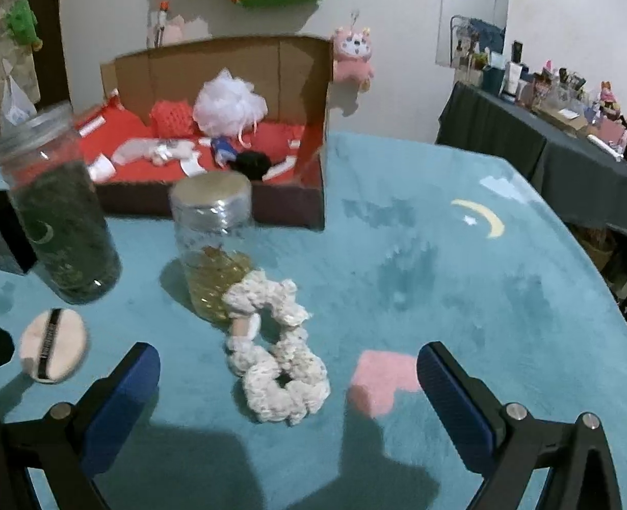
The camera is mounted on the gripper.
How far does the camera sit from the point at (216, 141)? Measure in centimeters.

About 34.3 cm

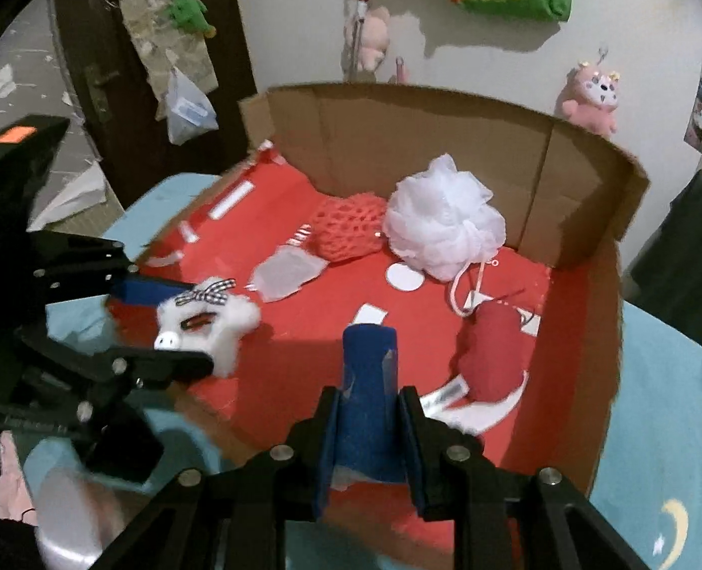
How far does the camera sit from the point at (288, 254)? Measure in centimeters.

About 27.1 cm

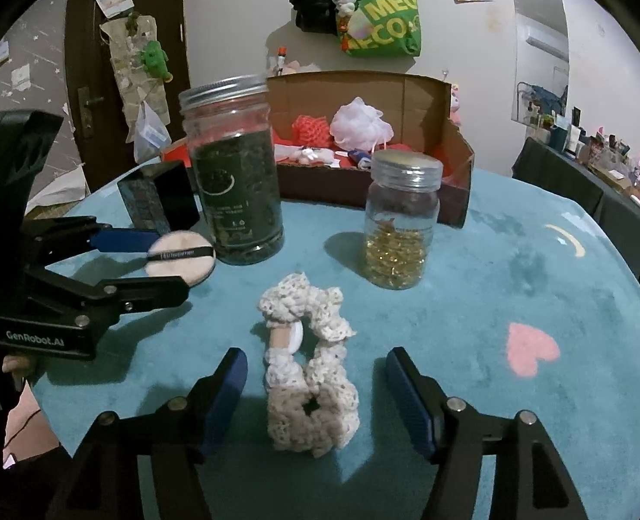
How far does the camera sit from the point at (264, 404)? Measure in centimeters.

About 10.6 cm

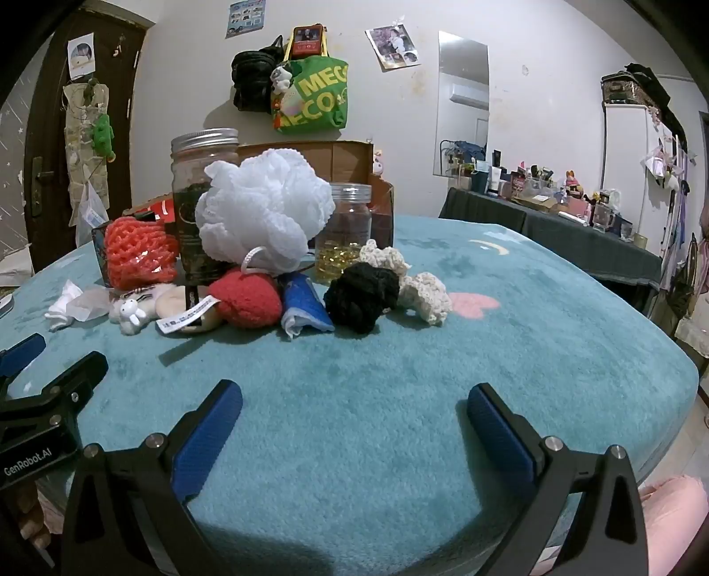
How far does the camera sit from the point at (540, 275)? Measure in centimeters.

About 26.9 cm

